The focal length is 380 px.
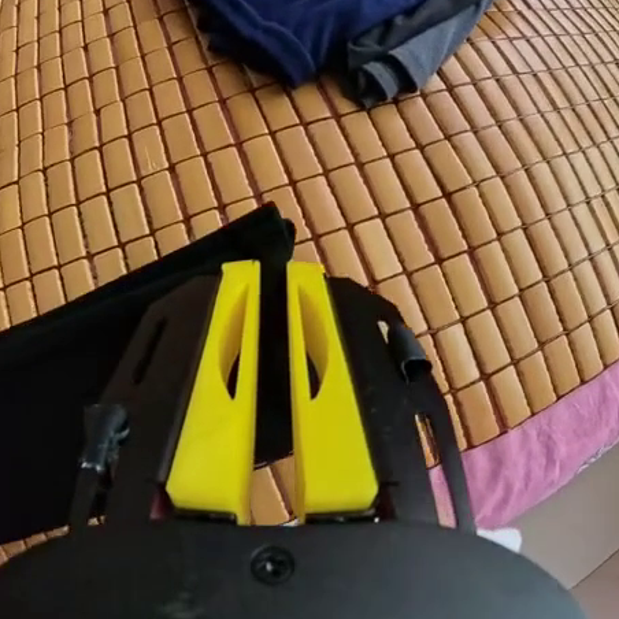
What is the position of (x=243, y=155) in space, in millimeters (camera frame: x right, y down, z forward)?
(-42, -98, 229)

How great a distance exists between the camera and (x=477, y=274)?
0.761 ft

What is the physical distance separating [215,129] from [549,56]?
299 millimetres

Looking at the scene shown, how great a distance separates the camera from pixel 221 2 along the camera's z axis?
0.706 feet

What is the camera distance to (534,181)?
23.9 cm

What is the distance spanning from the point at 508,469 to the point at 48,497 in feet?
0.968

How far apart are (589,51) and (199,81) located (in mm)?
368

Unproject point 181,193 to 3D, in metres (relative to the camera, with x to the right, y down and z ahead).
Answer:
(-0.080, -0.072, 0.224)

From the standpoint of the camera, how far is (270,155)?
22.9cm

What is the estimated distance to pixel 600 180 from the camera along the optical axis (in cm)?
24.6

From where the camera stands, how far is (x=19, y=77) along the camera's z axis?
0.225 m

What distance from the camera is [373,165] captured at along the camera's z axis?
0.234 meters

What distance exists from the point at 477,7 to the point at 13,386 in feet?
1.455

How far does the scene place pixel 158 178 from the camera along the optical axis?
22.4 centimetres

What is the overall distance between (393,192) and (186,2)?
234mm

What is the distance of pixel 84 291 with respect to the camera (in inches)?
8.44

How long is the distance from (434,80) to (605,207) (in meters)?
0.167

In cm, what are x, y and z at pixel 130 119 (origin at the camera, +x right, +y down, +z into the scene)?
(-12.4, -13.0, 22.8)
